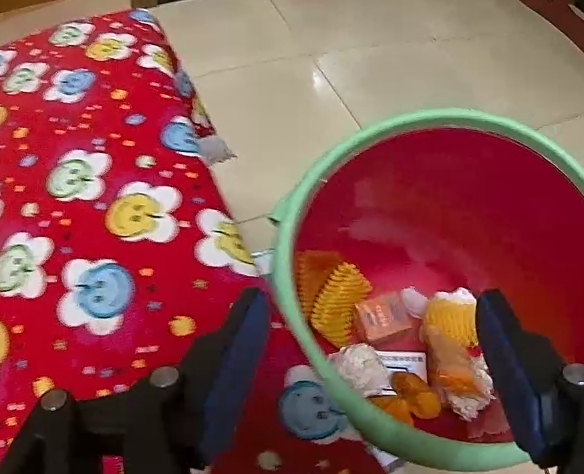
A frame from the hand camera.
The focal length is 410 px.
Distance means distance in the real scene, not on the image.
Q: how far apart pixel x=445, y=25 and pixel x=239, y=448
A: approximately 1636 mm
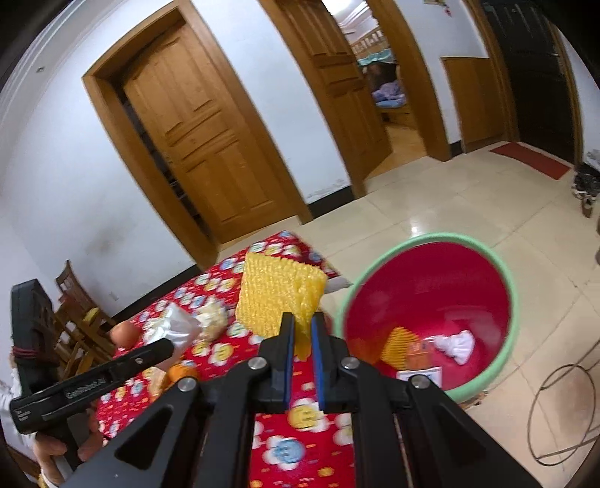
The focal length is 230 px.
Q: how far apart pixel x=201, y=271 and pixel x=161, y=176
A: approximately 842 mm
